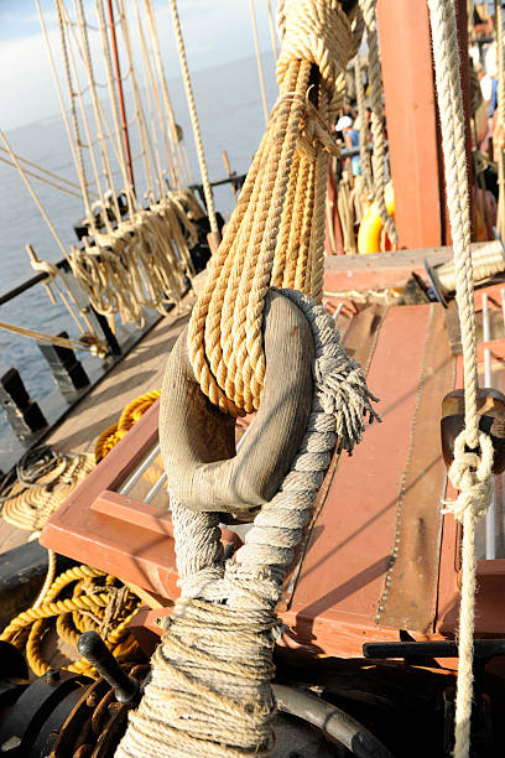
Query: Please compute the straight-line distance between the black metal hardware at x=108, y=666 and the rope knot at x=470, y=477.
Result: Approximately 65.9 centimetres
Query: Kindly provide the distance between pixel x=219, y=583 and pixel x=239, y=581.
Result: Approximately 3.3 centimetres
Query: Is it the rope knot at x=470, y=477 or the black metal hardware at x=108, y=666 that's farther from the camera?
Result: The black metal hardware
